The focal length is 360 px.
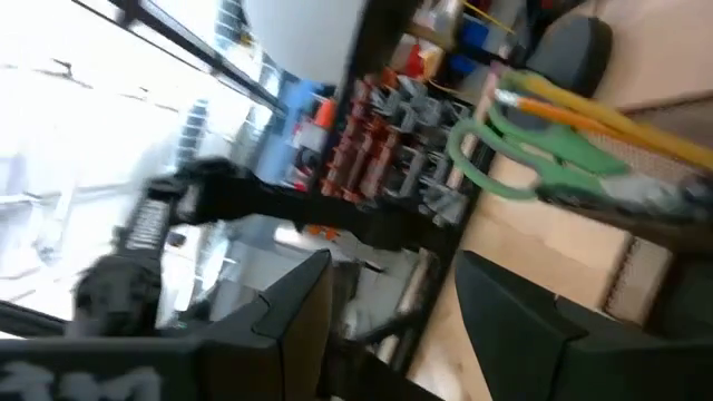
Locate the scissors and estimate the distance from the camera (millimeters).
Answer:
[535, 157], 215 millimeters

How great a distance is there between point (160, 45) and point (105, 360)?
2.630 m

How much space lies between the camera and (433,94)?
6.880ft

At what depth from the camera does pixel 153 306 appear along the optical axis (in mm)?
266

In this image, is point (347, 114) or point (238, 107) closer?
point (347, 114)

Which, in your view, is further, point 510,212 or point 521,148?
point 510,212

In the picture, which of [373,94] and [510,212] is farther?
[373,94]

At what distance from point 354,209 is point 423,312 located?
8.20 inches

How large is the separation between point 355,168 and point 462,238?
1737 millimetres

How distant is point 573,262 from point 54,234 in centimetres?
367.7

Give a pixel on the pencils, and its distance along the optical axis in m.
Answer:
(591, 111), 0.182 m

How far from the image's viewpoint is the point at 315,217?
21.24 inches

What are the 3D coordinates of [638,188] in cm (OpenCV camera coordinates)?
(14.3, -0.7, 18.2)

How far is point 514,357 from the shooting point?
2.87 inches

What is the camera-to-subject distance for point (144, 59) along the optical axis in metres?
3.172

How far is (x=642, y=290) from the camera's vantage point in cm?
22.8

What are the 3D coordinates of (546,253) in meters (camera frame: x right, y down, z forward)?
(0.189, 0.051, 0.361)

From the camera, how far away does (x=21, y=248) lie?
270.2 cm

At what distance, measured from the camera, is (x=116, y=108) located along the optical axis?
3.079 meters
